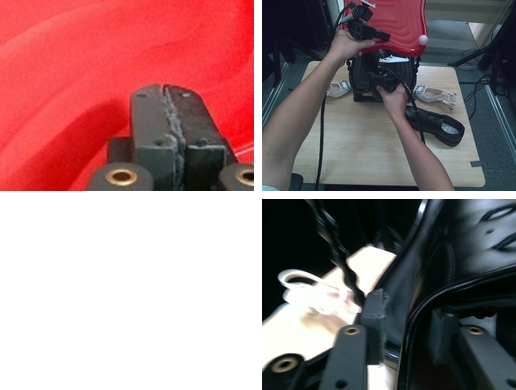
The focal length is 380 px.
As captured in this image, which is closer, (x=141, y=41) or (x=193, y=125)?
(x=193, y=125)

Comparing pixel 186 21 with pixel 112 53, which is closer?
pixel 112 53

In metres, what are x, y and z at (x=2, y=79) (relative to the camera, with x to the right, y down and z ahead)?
(-0.031, -0.004, 0.095)

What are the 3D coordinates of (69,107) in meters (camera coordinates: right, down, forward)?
(-0.016, 0.003, 0.104)

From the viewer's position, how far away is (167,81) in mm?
128

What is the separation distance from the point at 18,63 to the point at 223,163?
5.7 centimetres

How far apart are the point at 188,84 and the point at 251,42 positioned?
4.4 cm

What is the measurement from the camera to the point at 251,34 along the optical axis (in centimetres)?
16.1

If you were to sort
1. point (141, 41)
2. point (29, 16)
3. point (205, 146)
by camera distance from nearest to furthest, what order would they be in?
point (205, 146), point (29, 16), point (141, 41)

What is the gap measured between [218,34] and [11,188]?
9.8 cm

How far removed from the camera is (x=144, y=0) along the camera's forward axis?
5.13 inches

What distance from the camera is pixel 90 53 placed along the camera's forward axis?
113 mm

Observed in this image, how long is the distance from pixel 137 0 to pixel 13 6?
0.04 metres

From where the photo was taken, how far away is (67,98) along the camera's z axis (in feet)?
0.34

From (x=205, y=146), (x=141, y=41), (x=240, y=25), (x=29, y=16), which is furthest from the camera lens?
(x=240, y=25)

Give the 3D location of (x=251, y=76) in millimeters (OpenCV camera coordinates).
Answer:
(50, -8, 153)

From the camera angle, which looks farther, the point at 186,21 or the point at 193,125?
the point at 186,21

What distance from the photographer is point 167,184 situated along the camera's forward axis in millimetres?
79

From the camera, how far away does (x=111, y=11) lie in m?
0.12

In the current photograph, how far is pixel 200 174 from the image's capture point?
0.08m

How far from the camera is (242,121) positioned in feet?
0.46

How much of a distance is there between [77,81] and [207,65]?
5.5 centimetres
